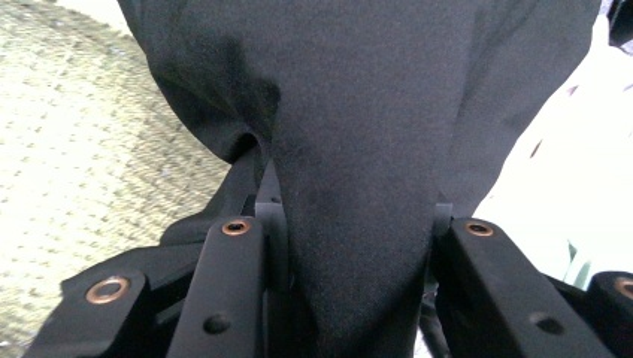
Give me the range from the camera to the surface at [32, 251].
10.5 in, roughly.
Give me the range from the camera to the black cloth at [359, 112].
2.7 in, roughly.
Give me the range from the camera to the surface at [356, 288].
2.8 in, roughly.
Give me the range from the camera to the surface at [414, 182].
2.7 in, roughly.
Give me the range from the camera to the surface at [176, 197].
10.9 in, roughly.
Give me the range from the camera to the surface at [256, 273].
2.4 in, roughly.
